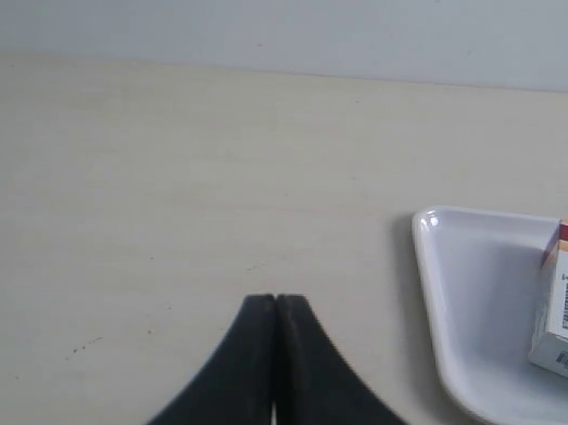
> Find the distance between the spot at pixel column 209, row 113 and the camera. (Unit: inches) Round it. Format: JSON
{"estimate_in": 22}
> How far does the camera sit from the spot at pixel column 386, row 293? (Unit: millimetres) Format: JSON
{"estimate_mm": 373}
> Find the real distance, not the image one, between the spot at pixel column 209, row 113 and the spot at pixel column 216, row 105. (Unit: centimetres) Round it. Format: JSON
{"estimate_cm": 2}
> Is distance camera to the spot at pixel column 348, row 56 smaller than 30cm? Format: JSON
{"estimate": false}
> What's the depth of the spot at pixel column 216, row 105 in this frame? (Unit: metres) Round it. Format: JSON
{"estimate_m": 0.58}
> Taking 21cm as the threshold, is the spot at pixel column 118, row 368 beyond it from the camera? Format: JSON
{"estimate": true}
